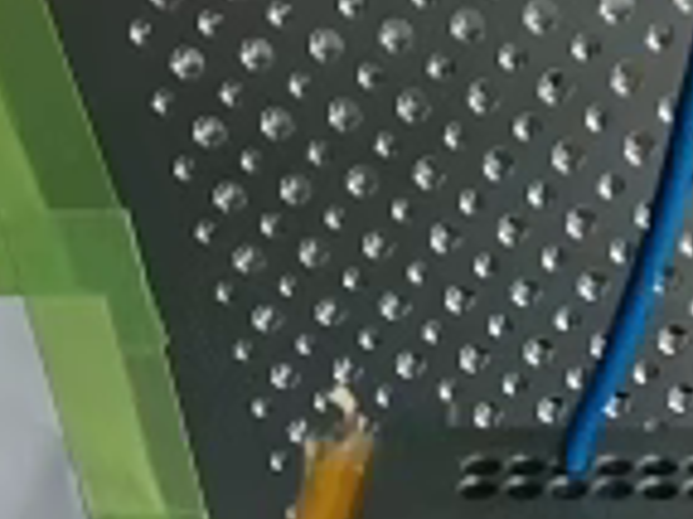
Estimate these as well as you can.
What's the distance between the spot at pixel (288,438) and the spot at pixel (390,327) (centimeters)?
5.5
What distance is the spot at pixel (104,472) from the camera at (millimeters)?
489
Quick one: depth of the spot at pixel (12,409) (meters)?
0.489
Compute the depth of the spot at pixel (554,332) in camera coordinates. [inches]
16.6
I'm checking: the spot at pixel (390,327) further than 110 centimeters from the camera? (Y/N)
N.
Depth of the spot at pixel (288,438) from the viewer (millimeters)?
464
